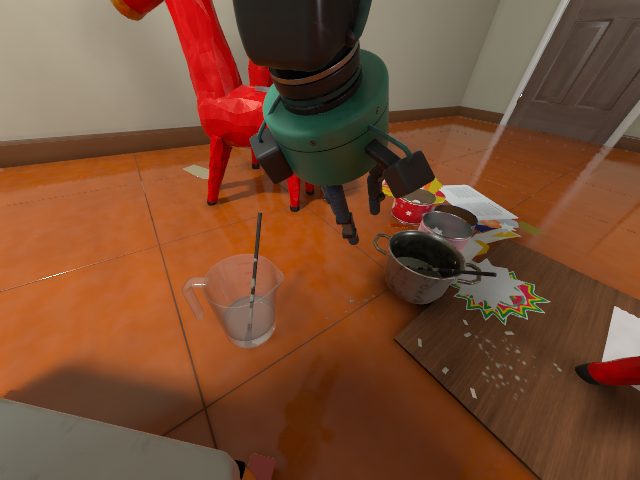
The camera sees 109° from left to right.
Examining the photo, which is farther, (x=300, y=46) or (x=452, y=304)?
(x=452, y=304)

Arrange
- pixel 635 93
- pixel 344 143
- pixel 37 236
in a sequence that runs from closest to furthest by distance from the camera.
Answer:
1. pixel 344 143
2. pixel 37 236
3. pixel 635 93

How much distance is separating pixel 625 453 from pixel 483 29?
3311mm

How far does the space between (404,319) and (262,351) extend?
0.307 meters

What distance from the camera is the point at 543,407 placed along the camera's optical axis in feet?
1.247

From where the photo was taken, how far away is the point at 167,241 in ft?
2.175

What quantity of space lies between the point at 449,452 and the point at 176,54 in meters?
1.681

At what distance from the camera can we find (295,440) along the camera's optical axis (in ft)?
1.100

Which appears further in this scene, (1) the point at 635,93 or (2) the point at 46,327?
(1) the point at 635,93

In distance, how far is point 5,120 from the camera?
91.7 centimetres

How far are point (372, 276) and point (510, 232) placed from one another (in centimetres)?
58.1

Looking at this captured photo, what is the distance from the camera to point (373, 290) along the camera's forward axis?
0.565 meters

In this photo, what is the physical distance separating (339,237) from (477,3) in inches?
111.67

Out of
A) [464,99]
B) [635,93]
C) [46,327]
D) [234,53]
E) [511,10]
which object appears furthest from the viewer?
[464,99]

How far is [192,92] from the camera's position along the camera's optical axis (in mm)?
1213

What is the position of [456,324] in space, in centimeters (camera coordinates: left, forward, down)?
(-29.6, 49.4, 18.3)

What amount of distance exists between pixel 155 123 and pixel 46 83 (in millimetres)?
367

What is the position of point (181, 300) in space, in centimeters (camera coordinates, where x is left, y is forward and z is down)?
(31.0, 51.0, 13.5)

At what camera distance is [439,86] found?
2342 millimetres

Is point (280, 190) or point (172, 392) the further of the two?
point (280, 190)

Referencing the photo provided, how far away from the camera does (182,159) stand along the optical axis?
116.2 cm

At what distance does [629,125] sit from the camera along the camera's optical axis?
1.838 m

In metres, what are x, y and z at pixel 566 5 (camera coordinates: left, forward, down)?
(-2.055, 1.902, -1.955)
